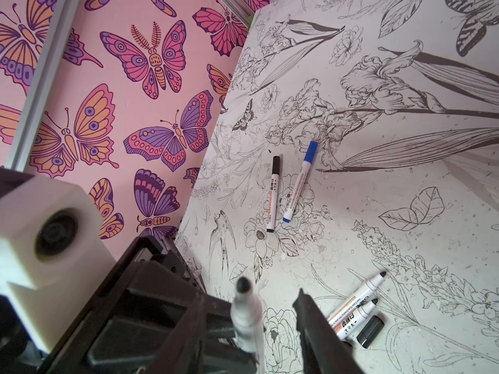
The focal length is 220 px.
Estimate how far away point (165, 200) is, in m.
0.699
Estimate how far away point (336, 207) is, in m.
0.319
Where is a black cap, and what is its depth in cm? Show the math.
Location: (374, 326)
Edges: (360, 344), (380, 318)
Size in the image = sqrt((380 - 360)^2 + (344 - 318)^2) = 33 px
Physical size ≈ 3.6 cm
Depth = focal length * physical size / size in the image = 220 * 3.6 / 33 = 24.0 cm
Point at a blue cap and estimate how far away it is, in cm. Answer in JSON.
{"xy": [310, 154], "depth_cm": 36.3}
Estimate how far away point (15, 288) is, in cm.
8.4
